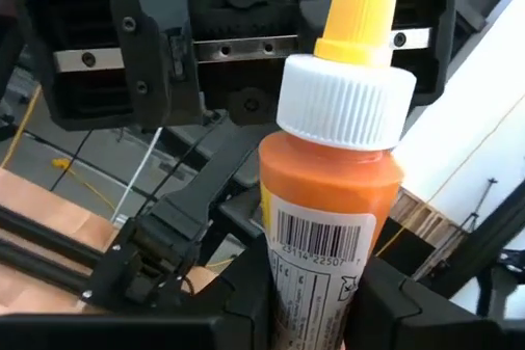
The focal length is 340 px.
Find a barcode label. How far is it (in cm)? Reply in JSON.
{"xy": [329, 240], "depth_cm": 7.2}
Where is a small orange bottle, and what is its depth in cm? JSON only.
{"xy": [331, 171], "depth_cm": 6.8}
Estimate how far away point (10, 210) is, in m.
0.464
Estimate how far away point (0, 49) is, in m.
1.520
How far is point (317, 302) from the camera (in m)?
0.079
